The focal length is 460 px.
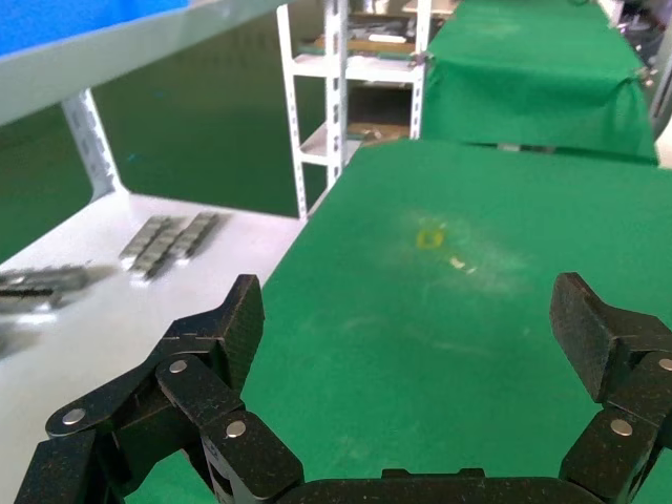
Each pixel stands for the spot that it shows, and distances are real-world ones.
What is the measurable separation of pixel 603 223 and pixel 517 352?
0.280 metres

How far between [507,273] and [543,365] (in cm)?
13.1

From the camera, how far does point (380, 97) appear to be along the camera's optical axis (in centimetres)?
201.7

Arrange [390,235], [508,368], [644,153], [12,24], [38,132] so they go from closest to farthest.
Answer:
[12,24] < [508,368] < [390,235] < [644,153] < [38,132]

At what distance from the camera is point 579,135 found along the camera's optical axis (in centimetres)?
117.1

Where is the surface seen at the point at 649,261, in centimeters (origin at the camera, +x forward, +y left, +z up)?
(51.9, -37.9, -1.2)

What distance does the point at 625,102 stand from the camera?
3.563ft

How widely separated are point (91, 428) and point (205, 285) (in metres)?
0.581

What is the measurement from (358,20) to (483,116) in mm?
766

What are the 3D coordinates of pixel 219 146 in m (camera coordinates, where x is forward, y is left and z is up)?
(2.452, 0.600, 0.552)

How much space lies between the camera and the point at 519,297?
0.479 m

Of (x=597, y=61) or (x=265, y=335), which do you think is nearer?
(x=265, y=335)

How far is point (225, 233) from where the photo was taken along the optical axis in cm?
75.6

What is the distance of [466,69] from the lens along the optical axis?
45.92 inches

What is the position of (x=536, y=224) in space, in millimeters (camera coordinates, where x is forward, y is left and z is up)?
(584, -265, 37)

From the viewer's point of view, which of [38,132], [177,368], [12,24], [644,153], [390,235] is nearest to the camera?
[177,368]

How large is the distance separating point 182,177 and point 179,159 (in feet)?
0.651

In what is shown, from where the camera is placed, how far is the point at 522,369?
16.03 inches

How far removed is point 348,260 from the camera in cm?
53.4

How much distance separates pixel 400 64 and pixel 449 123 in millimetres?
357

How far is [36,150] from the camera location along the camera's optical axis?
8.875 ft

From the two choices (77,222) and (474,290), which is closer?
(474,290)

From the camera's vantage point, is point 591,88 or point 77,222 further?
point 591,88
